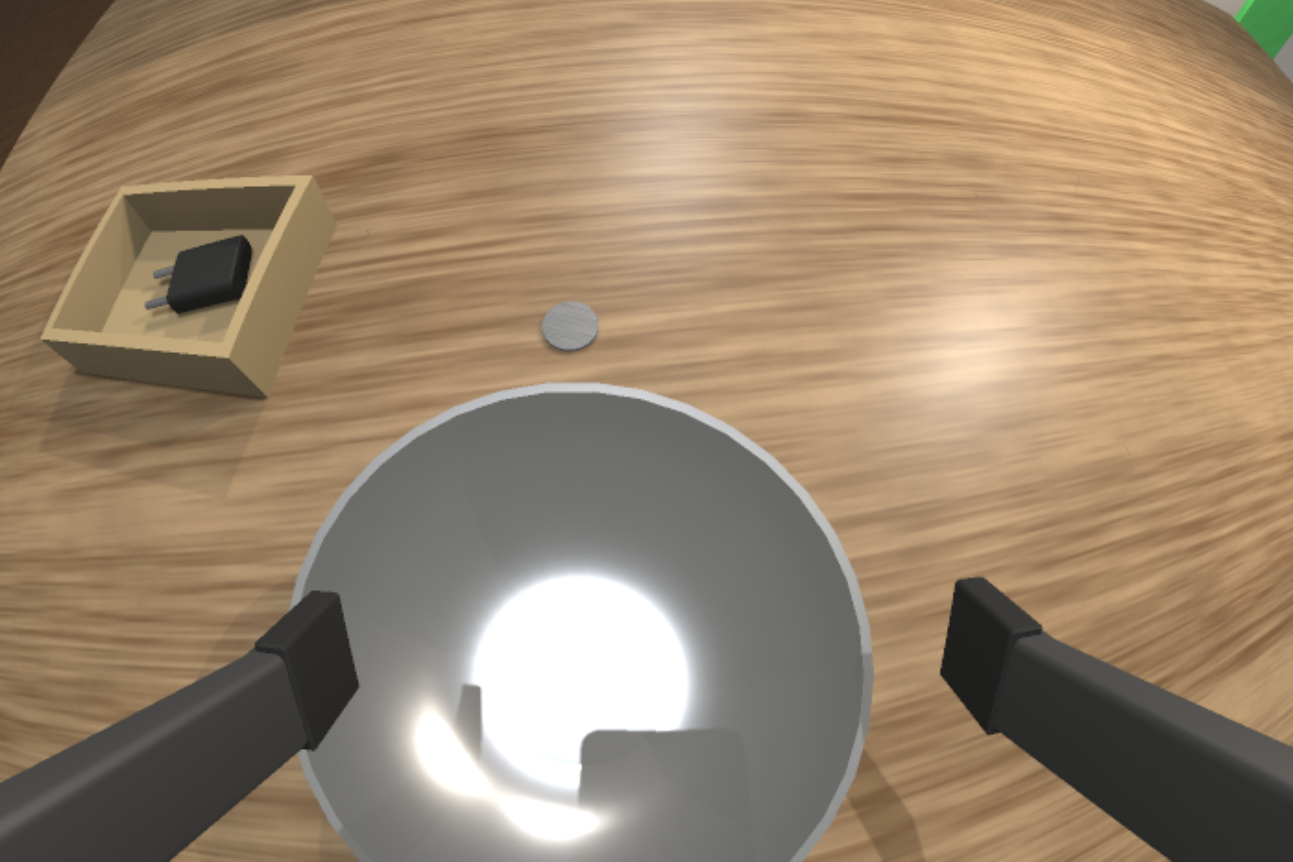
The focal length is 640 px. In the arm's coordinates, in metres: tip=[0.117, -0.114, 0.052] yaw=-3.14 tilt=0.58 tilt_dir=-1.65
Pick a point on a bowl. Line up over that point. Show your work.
Bowl: pixel (588, 641)
Spot straight below the gripper: (631, 666)
Gap right in the picture ≈ -0.014 m
Gap up in the picture ≈ 0.008 m
Picture right, in the arm's axes = (cos(yaw), sin(yaw)) = (cos(-3.14), sin(-3.14)) = (-1.000, -0.002)
Picture up, in the arm's axes = (-sin(yaw), cos(yaw)) = (0.002, -1.000)
Move = gap right · picture right + gap up · picture up = -0.014 · (-1.000, -0.002) + 0.008 · (0.002, -1.000) = (0.014, -0.008) m
New position = tip + move = (0.117, -0.114) + (0.014, -0.008) = (0.131, -0.122) m
Length of the move = √(0.014² + (-0.008)²) = 0.016 m
Lined up to begin with (within 0.02 m)? 0.016 < 0.02, so yes
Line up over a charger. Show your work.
Charger: pixel (205, 275)
Spot straight below the gripper: (631, 666)
Gap right in the picture ≈ -0.199 m
Gap up in the picture ≈ 0.157 m
Picture right, in the arm's axes = (cos(yaw), sin(yaw)) = (cos(-3.14), sin(-3.14)) = (-1.000, -0.002)
Picture up, in the arm's axes = (-sin(yaw), cos(yaw)) = (0.002, -1.000)
Move = gap right · picture right + gap up · picture up = -0.199 · (-1.000, -0.002) + 0.157 · (0.002, -1.000) = (0.199, -0.157) m
New position = tip + move = (0.117, -0.114) + (0.199, -0.157) = (0.316, -0.271) m
Length of the move = √(0.199² + (-0.157)²) = 0.253 m
Lined up to begin with (within 0.02 m)? 0.253 ≥ 0.02, so no
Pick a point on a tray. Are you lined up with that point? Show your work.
Tray: pixel (154, 242)
Spot straight below the gripper: (631, 666)
Gap right in the picture ≈ -0.264 m
Gap up in the picture ≈ 0.196 m
Picture right, in the arm's axes = (cos(yaw), sin(yaw)) = (cos(-3.14), sin(-3.14)) = (-1.000, -0.002)
Picture up, in the arm's axes = (-sin(yaw), cos(yaw)) = (0.002, -1.000)
Move = gap right · picture right + gap up · picture up = -0.264 · (-1.000, -0.002) + 0.196 · (0.002, -1.000) = (0.264, -0.195) m
New position = tip + move = (0.117, -0.114) + (0.264, -0.195) = (0.381, -0.309) m
Length of the move = √(0.264² + (-0.195)²) = 0.328 m
Lined up (within 0.02 m)? 0.328 ≥ 0.02, so no
